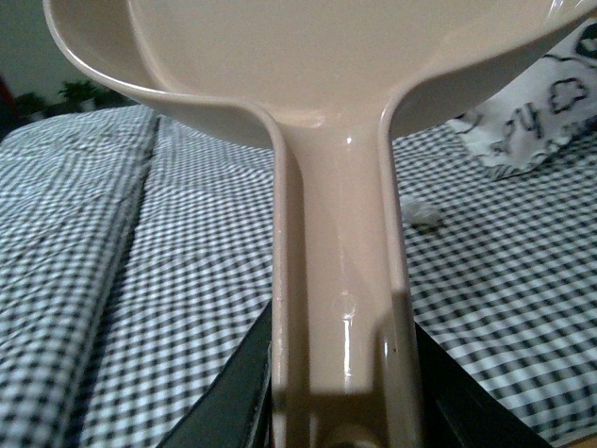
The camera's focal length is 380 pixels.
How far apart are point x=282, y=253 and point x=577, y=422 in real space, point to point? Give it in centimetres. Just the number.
45.6
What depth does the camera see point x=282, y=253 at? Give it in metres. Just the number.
0.082
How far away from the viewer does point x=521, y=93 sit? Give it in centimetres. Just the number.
70.7
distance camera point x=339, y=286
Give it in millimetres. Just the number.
88
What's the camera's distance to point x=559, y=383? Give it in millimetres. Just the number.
376
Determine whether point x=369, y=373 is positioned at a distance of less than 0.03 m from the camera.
No
